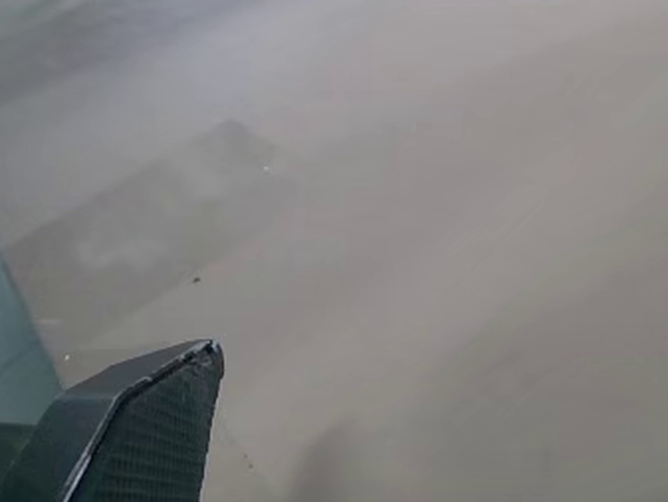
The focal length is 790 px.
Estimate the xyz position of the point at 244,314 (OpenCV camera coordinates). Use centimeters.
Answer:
(-1.8, 1.3, 16.5)

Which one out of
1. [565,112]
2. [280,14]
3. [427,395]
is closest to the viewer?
[427,395]

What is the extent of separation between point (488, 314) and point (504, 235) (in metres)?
0.022

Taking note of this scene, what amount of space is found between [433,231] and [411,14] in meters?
0.104

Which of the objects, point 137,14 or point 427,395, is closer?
point 427,395

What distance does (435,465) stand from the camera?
12.2 cm

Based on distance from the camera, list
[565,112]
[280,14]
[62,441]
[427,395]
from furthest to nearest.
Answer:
[280,14], [565,112], [427,395], [62,441]

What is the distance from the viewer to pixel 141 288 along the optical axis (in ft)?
0.603

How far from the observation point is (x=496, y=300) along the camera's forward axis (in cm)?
14.4

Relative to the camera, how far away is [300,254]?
174 millimetres

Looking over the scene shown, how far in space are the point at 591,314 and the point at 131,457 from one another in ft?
0.288

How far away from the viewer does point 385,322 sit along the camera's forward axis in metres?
0.149

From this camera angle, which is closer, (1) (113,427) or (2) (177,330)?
(1) (113,427)

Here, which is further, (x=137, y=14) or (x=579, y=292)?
(x=137, y=14)

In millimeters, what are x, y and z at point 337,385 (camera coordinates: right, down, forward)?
(1, 24, 140)

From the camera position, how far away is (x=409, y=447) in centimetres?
12.6

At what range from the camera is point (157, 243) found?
195 millimetres

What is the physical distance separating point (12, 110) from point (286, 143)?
113 mm

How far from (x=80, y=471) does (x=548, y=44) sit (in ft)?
0.584

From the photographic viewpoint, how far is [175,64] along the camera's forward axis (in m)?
0.266

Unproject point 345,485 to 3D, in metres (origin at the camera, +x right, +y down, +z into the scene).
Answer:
(0.002, 0.038, 0.124)

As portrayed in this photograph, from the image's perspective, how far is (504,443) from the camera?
121 mm

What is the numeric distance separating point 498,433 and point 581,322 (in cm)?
2.6
